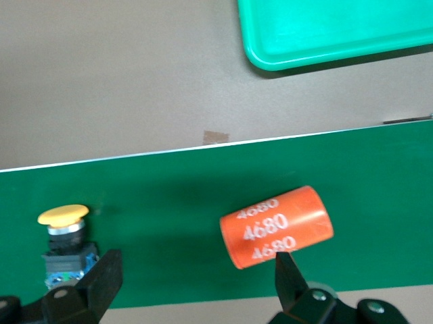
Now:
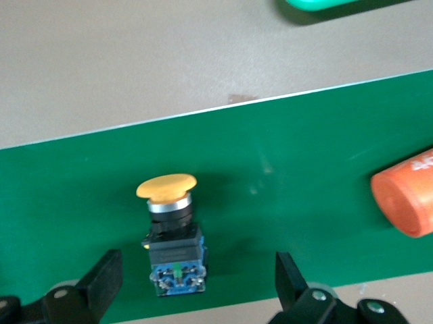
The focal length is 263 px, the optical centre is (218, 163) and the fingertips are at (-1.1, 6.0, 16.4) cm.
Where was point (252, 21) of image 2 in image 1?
[226, 73]
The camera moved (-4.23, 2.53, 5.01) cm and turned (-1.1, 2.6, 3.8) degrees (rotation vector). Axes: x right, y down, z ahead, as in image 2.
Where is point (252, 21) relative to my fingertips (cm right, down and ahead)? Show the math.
Match in image 1: (226, 73)
Lens distortion: small
Corrected for the turn = (226, 73) rotated by (1.1, -2.6, -3.8) degrees = (208, 67)
Parallax in y = 67 - 21 = 46 px
Pixels from centre = 67 - 163 = -96 px
Depth = (focal length * move down - pixels from centre * move ahead) / parallax = (263 * 2.53 - (-96) * 5.01) / 46 = (665.39 - (-480.96)) / 46 = 1146.35 / 46 = 24.9 cm
Right of the camera ≈ 3.3 cm
Down from the camera ≈ -13.6 cm
From the fingertips = (right, down, depth) - fingertips = (3.3, -13.6, 24.9) - (-1.1, 6.0, 16.4) = (4.4, -19.6, 8.5) cm
If I closed now, would that point be between the fingertips? no
